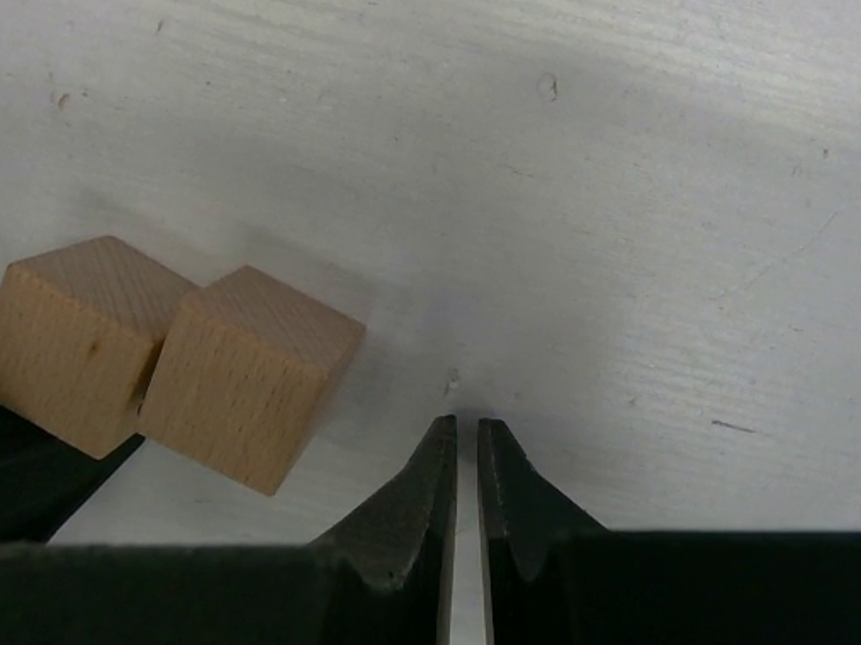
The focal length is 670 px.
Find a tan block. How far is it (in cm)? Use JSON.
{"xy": [84, 313], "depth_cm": 12.0}
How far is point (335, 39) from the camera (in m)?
0.128
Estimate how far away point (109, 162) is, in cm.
14.0
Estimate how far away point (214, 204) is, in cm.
14.1
